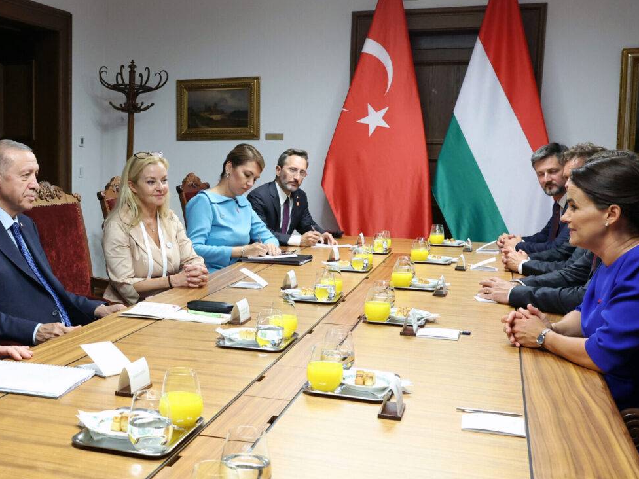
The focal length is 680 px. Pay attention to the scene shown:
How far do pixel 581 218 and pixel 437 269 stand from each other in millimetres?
1526

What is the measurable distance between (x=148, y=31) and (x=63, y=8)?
806mm

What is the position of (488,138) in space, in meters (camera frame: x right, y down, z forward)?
(1.33, -0.80, 5.44)

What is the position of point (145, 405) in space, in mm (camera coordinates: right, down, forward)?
(-323, 308, 1256)

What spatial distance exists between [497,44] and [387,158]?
1.22 m

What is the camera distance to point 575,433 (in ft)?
4.63

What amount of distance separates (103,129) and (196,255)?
3.54 metres

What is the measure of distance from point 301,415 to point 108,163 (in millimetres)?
5538

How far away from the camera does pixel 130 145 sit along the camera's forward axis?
20.0 feet

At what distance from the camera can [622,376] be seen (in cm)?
184

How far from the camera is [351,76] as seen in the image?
581cm

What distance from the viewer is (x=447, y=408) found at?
59.7 inches

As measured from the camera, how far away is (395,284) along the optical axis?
2913 millimetres

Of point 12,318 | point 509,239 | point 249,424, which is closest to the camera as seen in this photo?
point 249,424

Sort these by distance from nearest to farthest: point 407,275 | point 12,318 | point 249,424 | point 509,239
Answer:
point 249,424 < point 12,318 < point 407,275 < point 509,239

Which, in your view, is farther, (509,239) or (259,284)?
(509,239)

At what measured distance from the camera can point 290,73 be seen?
5.98 meters

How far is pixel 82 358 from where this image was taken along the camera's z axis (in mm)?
1799

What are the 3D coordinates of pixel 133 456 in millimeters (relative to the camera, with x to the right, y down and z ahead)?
(-333, 389, 1213)

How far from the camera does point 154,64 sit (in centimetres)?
634

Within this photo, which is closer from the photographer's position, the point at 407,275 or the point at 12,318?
the point at 12,318

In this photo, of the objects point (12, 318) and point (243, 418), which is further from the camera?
point (12, 318)

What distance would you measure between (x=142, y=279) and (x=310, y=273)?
0.77 meters
